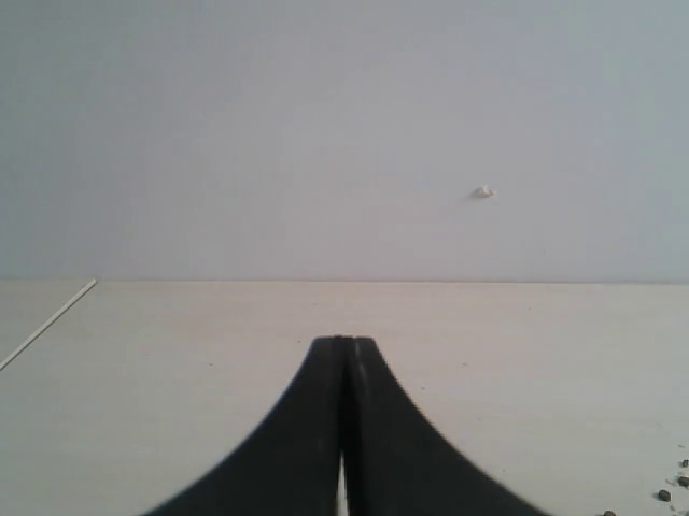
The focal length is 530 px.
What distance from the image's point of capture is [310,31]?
22.77 inches

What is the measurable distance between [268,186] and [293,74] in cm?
13.9

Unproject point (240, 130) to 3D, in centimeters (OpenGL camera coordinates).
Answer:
(-12.0, 12.2, -62.7)

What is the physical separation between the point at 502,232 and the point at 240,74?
37.2 cm

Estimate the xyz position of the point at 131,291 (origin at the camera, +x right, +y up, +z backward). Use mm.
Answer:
(-272, -75, -688)

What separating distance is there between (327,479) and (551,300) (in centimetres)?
64.2

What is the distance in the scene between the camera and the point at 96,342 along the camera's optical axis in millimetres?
572

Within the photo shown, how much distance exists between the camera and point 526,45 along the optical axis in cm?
58.2

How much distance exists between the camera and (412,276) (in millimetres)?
704

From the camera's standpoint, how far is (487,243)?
682mm

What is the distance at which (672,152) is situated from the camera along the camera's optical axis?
0.624 metres

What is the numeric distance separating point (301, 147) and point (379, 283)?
207mm

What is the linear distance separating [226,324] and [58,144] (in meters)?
0.297

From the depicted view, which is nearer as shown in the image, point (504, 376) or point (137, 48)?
point (504, 376)

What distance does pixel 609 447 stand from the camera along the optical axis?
41.5 cm

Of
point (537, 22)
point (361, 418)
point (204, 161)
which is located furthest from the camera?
point (204, 161)

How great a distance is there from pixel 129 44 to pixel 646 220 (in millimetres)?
643

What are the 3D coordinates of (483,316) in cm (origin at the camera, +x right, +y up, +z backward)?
(16.4, -9.6, -61.5)

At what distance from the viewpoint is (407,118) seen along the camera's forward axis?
2.026 feet

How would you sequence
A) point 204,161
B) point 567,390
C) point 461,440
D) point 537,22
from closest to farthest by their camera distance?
1. point 461,440
2. point 567,390
3. point 537,22
4. point 204,161

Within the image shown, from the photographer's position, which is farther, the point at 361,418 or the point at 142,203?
the point at 142,203

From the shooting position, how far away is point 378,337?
574 millimetres

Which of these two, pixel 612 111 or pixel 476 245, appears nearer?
pixel 612 111
